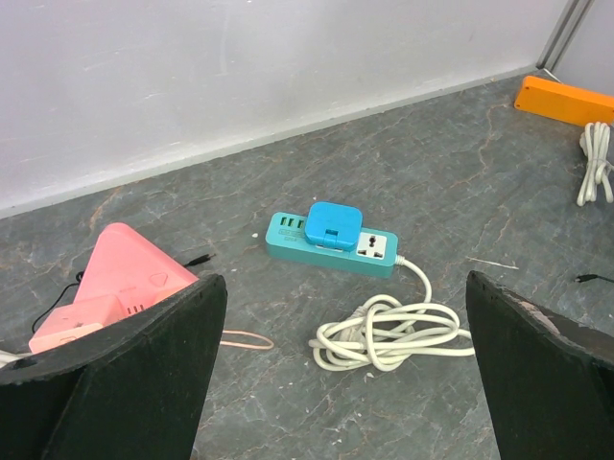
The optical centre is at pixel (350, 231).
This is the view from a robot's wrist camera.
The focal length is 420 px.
Find x, y, z, in cm, such that the teal socket strip is at the fingertip point plus (x, y, z) along the camera axes x right, y up, z forward.

(2.5, -1.5, 34.4)

